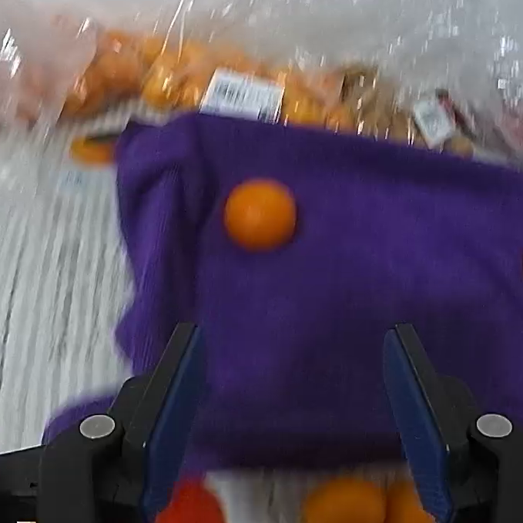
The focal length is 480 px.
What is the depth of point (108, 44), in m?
0.343
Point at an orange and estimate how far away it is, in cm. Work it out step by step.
Position in the image: (262, 213)
Opposite edges: (223, 215), (296, 215)
Size in the image = 296 - 223 = 73 px
True size ≈ 4.0 cm
Depth = focal length · true size / size in the image = 480 · 4.0 / 73 = 26.3 cm
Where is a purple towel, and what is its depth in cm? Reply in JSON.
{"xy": [420, 238], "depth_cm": 31.4}
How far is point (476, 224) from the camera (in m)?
0.336
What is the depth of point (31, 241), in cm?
24.0
